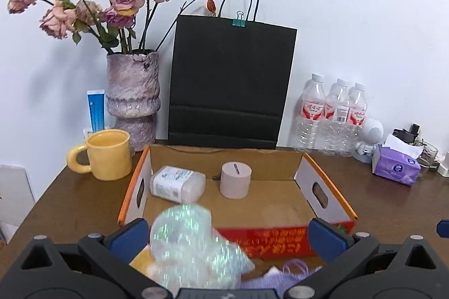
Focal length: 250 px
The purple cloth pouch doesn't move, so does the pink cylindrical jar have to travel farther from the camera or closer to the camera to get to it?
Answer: Closer
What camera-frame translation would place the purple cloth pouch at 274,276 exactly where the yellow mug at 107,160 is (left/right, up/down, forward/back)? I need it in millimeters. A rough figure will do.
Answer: 290 mm to the left, 138 mm up, 171 mm forward
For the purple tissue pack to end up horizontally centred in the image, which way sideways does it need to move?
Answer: Left
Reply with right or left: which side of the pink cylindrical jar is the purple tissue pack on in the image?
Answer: Right
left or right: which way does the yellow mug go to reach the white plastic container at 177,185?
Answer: Right
